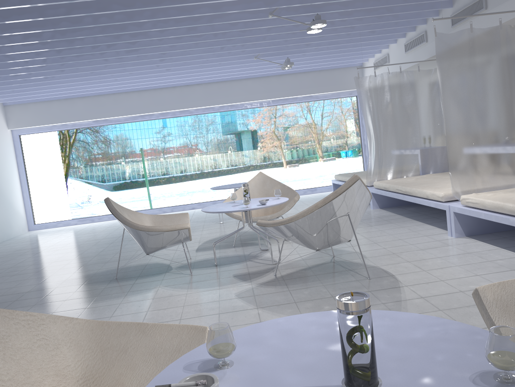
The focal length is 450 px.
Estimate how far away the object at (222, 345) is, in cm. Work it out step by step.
Opposite edges: (221, 322), (221, 369)
True span ≈ 10.6 cm
Apparent span = 369 − 322 = 47 px
Depth = focal length × true span ÷ apparent span = 450 × 10.6 ÷ 47 = 101.5 cm
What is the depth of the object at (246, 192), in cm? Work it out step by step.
Opposite edges: (245, 182), (246, 204)
True span ≈ 20.7 cm
Apparent span = √((246 − 245)² + (204 − 182)²) = 22 px
Depth = focal length × true span ÷ apparent span = 450 × 20.7 ÷ 22 = 423.4 cm
